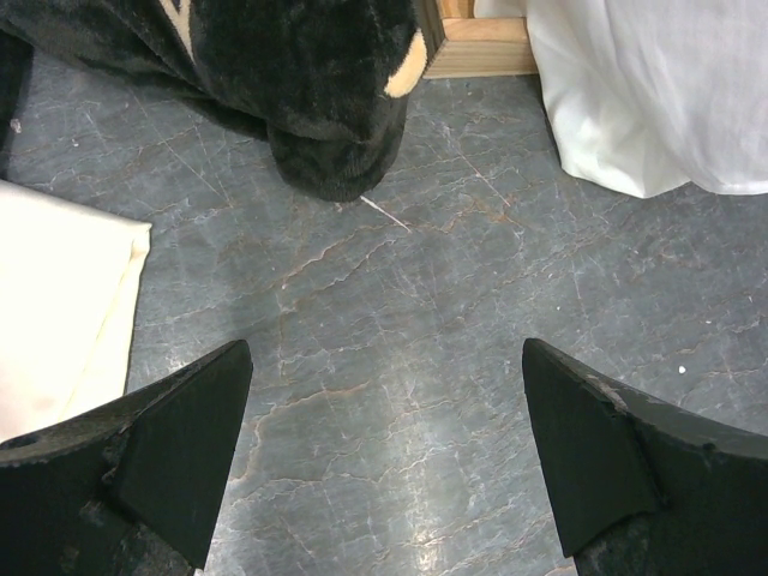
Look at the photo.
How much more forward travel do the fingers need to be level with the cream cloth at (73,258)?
11.6 cm.
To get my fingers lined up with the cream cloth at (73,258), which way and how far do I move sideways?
Left by 19.1 cm.
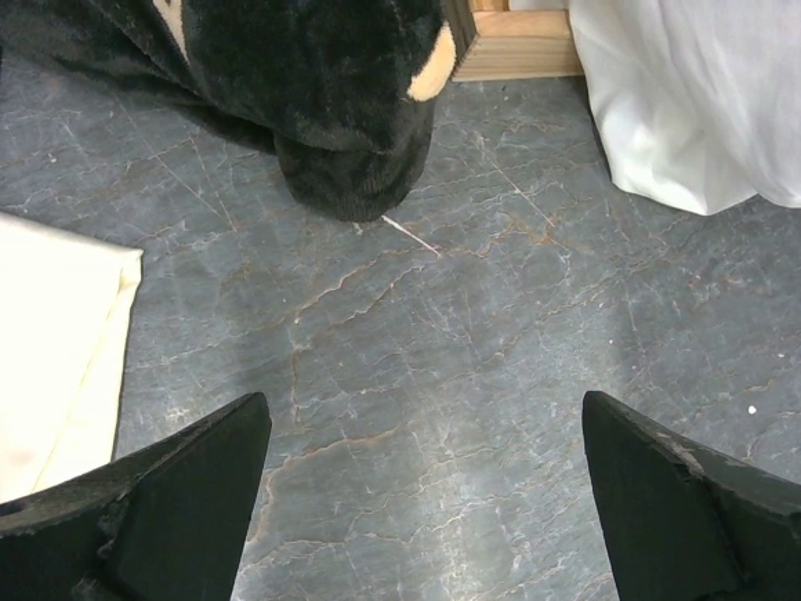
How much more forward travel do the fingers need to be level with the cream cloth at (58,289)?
11.9 cm.
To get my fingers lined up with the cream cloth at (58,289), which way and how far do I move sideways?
Left by 19.5 cm.
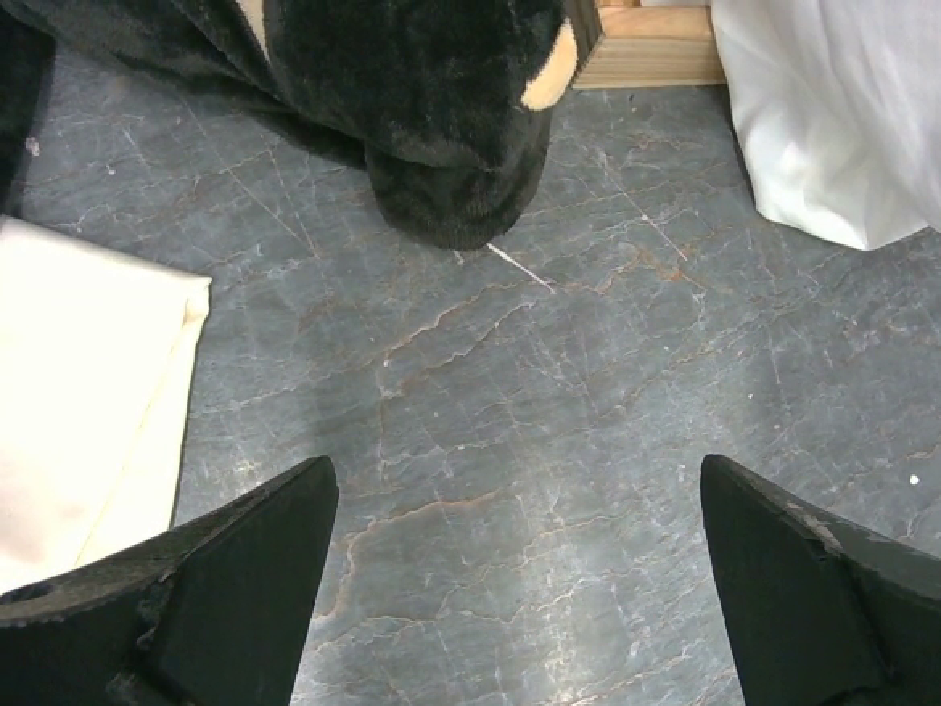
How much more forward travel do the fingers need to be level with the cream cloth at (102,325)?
12.5 cm.
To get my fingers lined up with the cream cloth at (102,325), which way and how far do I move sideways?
Left by 19.2 cm.
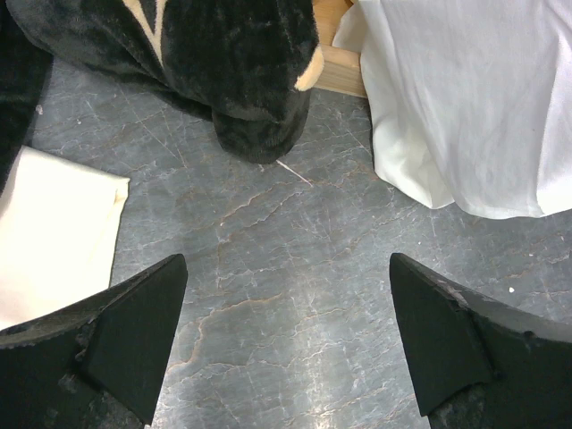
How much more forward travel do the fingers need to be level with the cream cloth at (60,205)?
11.7 cm.
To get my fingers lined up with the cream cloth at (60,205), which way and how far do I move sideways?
Left by 19.6 cm.
